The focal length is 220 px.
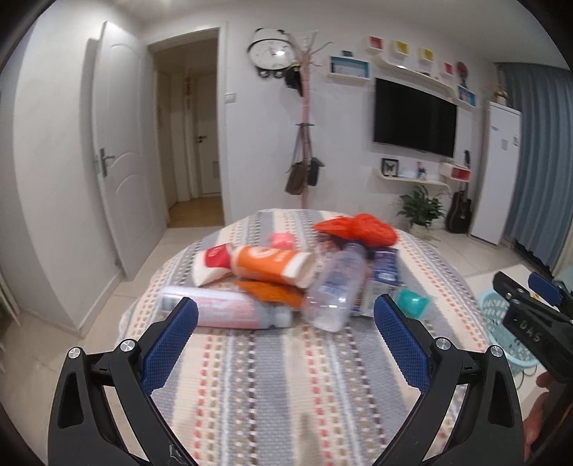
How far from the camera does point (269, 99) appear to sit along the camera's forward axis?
1.624 m

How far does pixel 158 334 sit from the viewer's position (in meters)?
0.077

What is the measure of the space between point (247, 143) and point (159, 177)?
1150 mm

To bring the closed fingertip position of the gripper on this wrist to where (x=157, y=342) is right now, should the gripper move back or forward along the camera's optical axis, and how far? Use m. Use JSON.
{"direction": "back", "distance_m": 0.059}

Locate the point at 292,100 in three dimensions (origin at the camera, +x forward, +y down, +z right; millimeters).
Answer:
(1635, -1168, 50)

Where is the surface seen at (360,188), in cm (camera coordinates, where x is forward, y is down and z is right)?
(198.1, -46.1, 69.2)

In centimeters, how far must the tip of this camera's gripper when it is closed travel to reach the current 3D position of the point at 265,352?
20.6

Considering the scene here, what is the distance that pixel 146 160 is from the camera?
1.732 meters

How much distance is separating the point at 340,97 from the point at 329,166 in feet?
2.186

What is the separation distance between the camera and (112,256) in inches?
49.48

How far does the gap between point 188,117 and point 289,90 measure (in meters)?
1.943

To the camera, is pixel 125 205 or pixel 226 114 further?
pixel 226 114

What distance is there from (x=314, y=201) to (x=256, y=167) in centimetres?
61.3

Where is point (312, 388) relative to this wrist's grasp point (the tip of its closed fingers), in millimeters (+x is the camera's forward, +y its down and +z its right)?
(101, 157, 33)

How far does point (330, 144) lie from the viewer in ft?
5.963

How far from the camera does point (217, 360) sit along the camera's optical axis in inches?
10.51

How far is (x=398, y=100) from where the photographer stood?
1.595 metres

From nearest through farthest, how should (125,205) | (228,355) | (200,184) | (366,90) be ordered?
(228,355) → (125,205) → (366,90) → (200,184)

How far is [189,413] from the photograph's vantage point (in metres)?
0.181

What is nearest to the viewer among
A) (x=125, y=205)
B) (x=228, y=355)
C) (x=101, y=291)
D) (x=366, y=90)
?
(x=228, y=355)

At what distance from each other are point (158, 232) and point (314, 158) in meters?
1.777

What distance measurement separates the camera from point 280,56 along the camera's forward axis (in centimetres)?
143.8

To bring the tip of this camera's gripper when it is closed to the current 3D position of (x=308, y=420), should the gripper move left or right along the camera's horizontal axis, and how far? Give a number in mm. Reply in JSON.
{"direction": "right", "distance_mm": 25}

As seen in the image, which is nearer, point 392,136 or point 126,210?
point 126,210

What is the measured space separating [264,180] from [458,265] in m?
2.165

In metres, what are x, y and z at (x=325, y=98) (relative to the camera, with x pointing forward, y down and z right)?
(1.649, -1.227, 0.338)

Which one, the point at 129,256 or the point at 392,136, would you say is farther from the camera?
the point at 392,136
